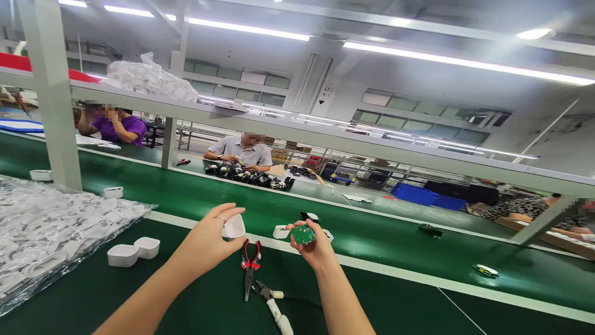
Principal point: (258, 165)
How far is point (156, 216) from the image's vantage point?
455 millimetres

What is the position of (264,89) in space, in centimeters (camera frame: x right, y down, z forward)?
(20.0, -345.9, 526.5)

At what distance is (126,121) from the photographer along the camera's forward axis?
1.306m

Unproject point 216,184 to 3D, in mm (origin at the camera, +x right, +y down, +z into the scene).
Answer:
(-248, 148, 905)

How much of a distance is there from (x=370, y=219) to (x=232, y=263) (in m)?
0.728

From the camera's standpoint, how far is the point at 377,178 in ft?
19.943

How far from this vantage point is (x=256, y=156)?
132.0 cm

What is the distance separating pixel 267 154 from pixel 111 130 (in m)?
1.407

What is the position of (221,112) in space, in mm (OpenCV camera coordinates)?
(-89, -169, 370)

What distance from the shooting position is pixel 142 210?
451 mm

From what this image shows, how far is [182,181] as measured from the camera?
93.3 cm

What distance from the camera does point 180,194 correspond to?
2.802 ft

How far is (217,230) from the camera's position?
187 millimetres

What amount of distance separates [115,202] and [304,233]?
0.520 metres

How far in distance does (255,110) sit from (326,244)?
426.6 cm

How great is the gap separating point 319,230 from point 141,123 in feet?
5.731

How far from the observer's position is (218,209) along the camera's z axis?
23.2cm
